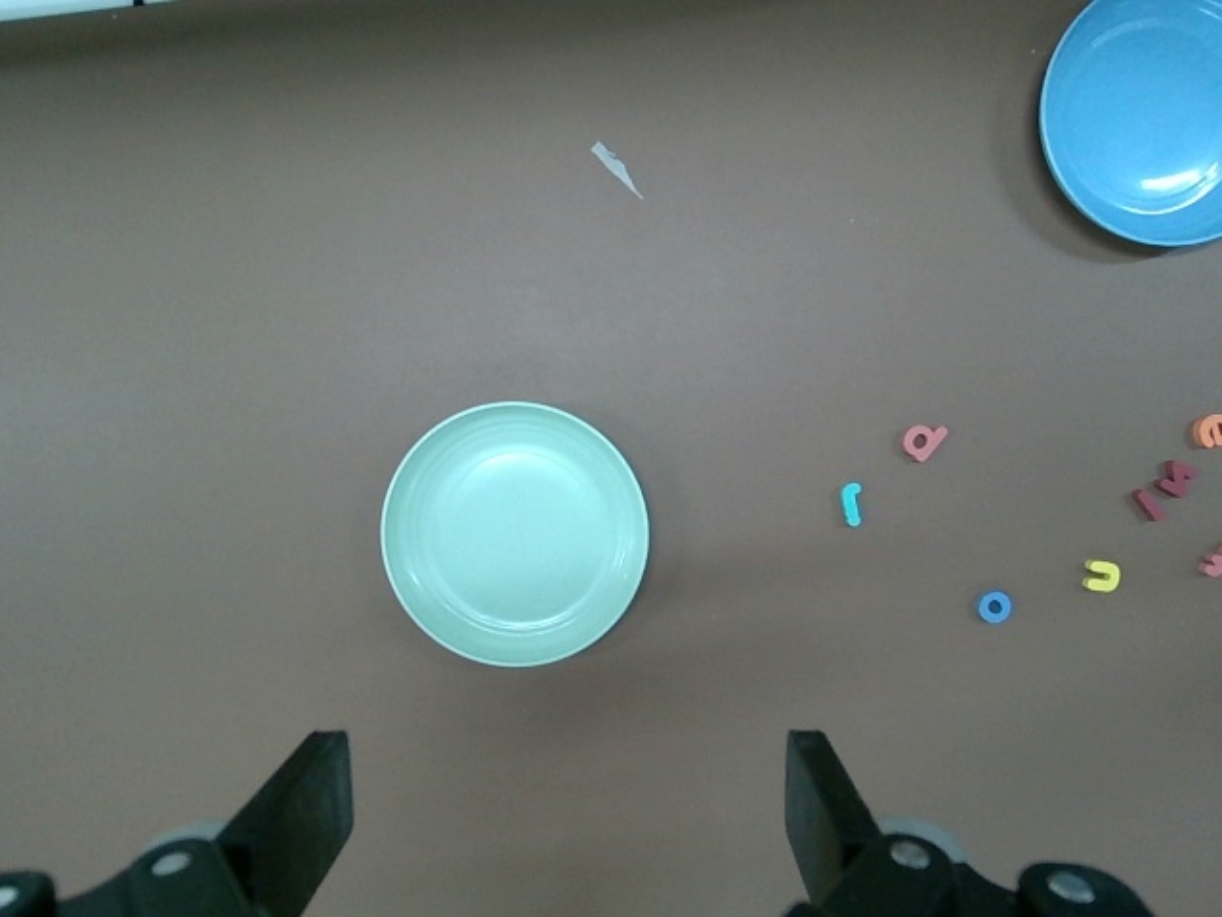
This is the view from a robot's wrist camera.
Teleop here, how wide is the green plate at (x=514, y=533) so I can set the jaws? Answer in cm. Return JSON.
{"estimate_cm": 19.7}

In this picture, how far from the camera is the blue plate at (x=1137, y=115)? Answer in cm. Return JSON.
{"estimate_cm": 55.8}

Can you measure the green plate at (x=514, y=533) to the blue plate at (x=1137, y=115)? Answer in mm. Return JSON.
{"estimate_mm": 570}

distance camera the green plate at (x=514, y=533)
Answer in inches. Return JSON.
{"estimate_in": 22.2}

